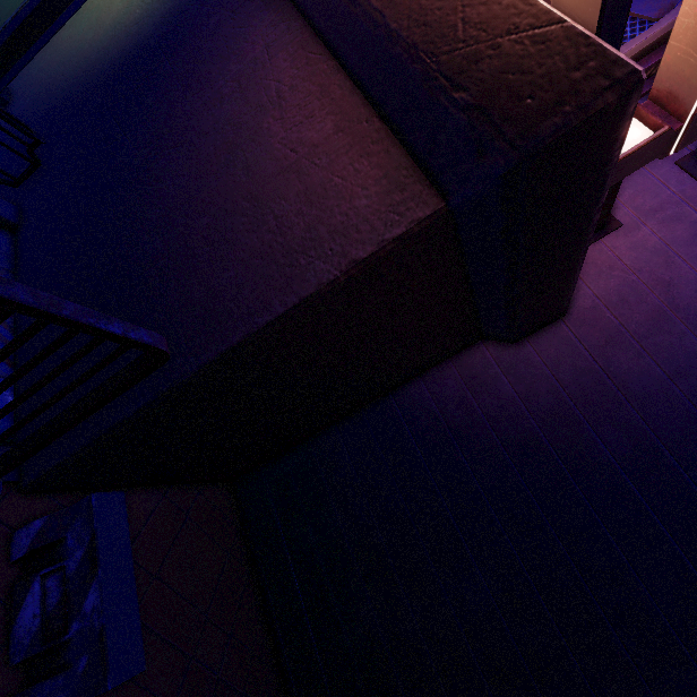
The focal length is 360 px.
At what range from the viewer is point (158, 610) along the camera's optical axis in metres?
4.05

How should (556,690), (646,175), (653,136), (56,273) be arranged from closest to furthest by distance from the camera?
(653,136) → (556,690) → (56,273) → (646,175)

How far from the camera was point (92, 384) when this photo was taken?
3547 mm

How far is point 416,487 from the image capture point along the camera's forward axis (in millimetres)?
4911

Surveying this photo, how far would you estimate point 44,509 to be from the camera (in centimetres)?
365

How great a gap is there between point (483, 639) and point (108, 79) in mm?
8977

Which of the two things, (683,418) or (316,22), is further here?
(683,418)

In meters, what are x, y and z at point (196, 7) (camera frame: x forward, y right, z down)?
(4.88, -2.01, -4.50)

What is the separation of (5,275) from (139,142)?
2.47 meters

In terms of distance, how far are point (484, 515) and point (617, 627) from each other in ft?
5.20

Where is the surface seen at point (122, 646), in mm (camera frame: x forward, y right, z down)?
(2825, -1769, 2341)

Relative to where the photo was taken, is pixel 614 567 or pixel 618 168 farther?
pixel 614 567

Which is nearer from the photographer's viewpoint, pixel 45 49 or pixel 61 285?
pixel 61 285

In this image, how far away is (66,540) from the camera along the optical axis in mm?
3179

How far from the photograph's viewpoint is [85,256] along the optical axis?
14.0 feet

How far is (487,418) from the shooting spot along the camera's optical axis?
4797 mm

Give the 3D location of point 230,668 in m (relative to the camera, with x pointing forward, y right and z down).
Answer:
(4.39, -1.45, 3.92)

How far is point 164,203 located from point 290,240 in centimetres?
185

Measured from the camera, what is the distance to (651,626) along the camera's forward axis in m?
3.61

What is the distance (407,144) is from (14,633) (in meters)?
5.00

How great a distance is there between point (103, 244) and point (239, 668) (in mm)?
5375

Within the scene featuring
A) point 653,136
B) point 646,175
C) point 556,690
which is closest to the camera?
point 653,136

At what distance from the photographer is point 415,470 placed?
498cm
